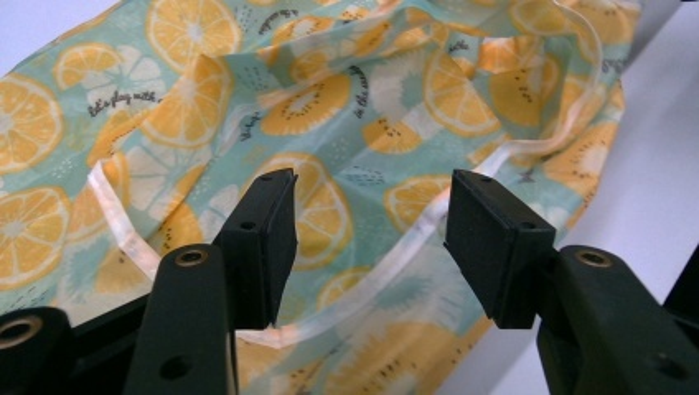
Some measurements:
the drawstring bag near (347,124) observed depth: 16.5cm
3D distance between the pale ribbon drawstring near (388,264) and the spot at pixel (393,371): 3.8cm
